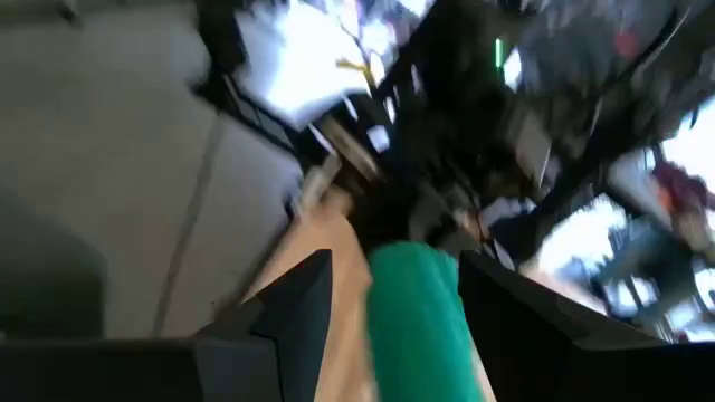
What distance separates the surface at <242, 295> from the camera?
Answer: around 43.2 centimetres
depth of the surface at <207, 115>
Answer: around 169.9 centimetres
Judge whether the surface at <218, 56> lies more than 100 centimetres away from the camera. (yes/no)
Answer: no
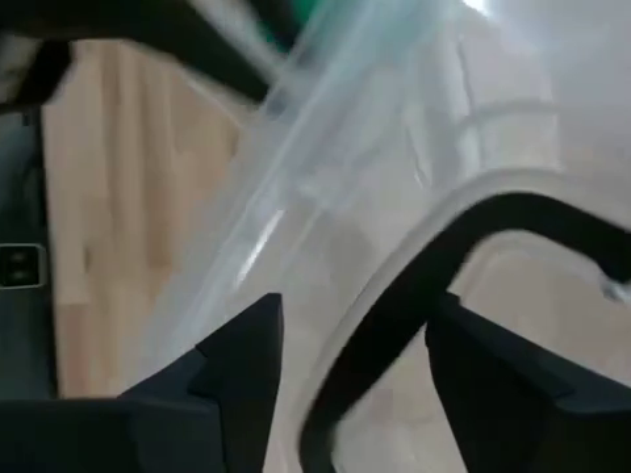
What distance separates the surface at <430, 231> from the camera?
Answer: around 25.1 centimetres
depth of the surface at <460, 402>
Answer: around 8.5 centimetres
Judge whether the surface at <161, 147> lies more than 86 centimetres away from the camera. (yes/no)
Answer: no
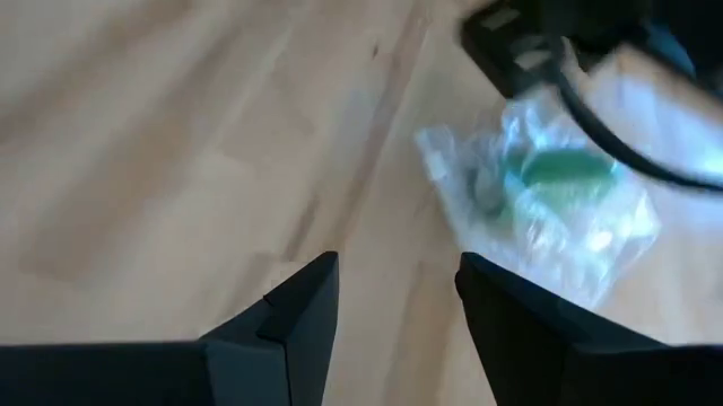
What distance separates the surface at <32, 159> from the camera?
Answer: around 16.8 centimetres
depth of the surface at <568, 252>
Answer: around 26.4 centimetres
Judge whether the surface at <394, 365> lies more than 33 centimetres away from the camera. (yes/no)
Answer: no
